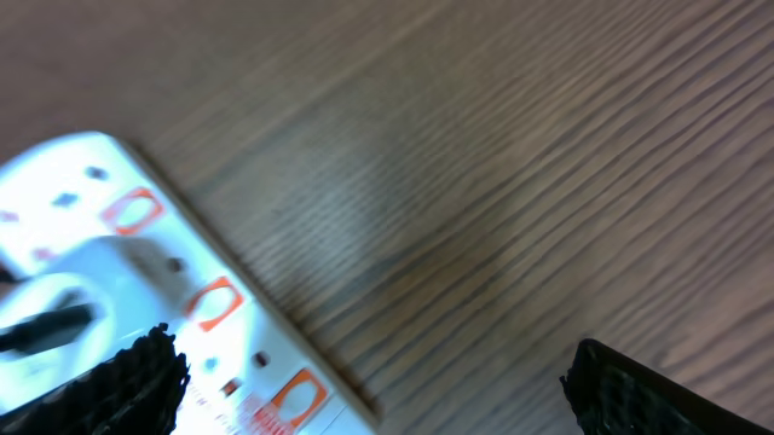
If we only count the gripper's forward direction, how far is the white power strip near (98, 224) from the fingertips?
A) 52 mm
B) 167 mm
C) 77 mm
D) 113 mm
C
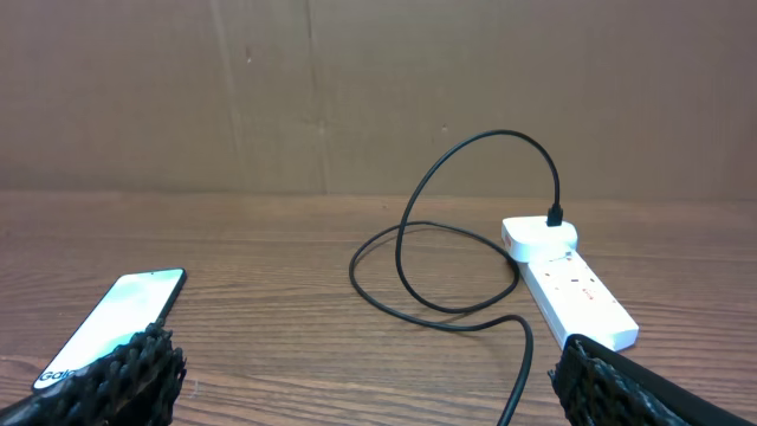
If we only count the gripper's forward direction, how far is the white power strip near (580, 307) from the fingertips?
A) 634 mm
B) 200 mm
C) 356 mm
B
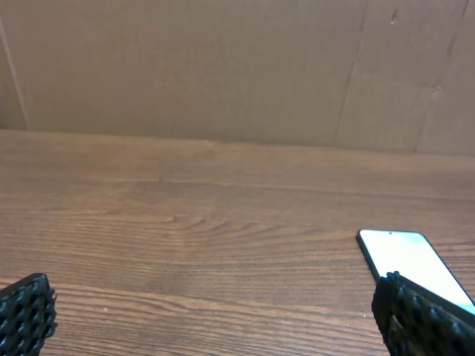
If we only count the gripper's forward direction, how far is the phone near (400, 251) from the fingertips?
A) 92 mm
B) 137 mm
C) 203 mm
C
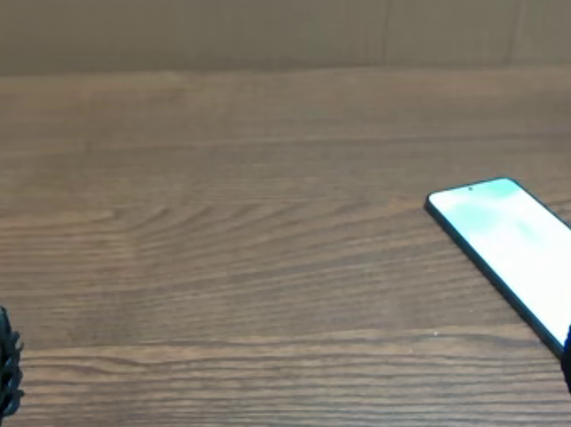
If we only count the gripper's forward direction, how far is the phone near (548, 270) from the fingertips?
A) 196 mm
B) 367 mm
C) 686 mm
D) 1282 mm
A
